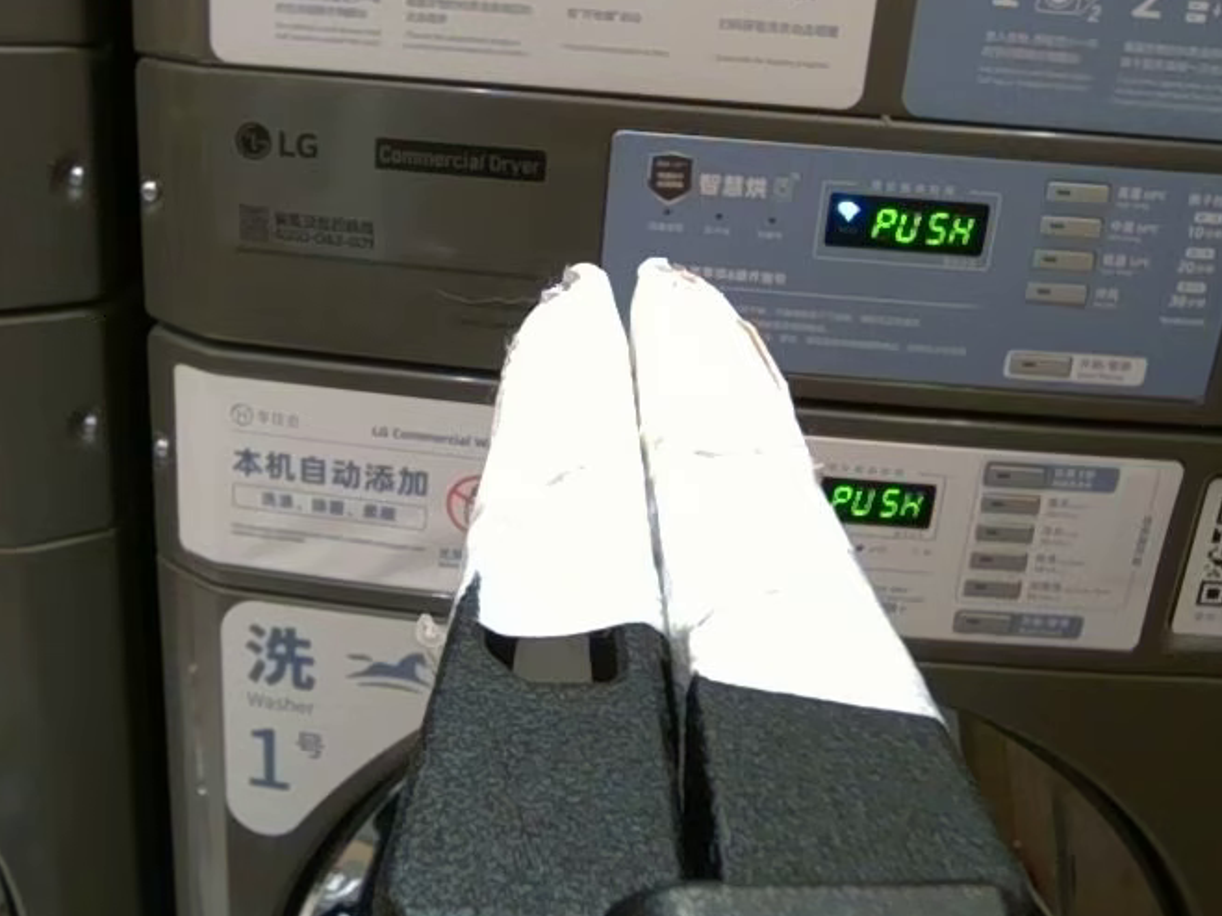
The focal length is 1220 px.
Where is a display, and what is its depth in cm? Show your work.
Location: (870, 223)
Edge pixels: (825, 218), (988, 232)
Span in pixels = √((988 − 825)² + (232 − 218)²) = 164 px
True span ≈ 7.1 cm
Distance from the camera = focal length × true span ÷ span in pixels = 1220 × 7.1 ÷ 164 = 52.8 cm
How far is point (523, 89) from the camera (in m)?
0.527
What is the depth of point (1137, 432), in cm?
56.3
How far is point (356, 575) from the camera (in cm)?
61.9
